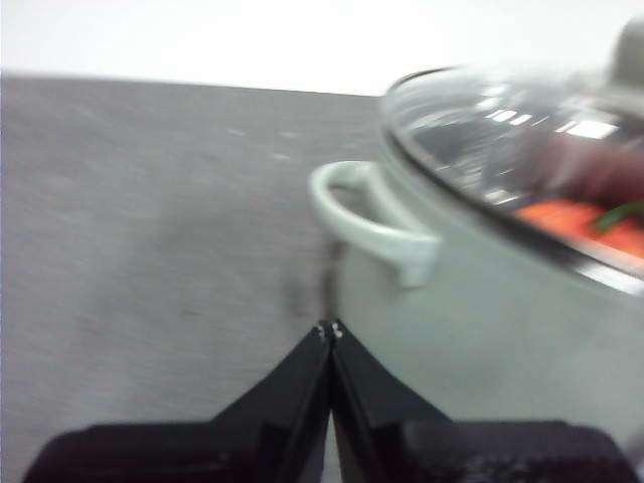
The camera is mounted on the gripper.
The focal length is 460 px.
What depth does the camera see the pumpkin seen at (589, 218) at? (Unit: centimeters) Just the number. 31.1
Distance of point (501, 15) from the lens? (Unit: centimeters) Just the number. 72.5
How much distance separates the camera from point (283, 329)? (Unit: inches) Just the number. 11.7
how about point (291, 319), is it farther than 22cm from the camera yes
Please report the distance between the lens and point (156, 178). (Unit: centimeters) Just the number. 44.0
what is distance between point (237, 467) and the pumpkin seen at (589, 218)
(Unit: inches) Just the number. 12.6
